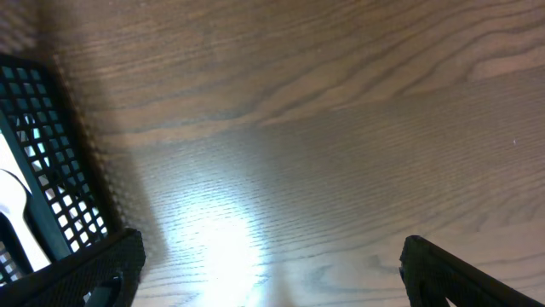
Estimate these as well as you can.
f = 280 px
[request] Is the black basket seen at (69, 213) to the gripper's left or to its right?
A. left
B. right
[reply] A.
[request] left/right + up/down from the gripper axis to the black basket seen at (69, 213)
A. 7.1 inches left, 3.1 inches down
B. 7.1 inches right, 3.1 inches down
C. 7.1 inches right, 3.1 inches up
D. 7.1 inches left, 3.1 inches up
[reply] A.
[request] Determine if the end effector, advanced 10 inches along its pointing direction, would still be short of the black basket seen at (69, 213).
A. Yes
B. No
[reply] B.
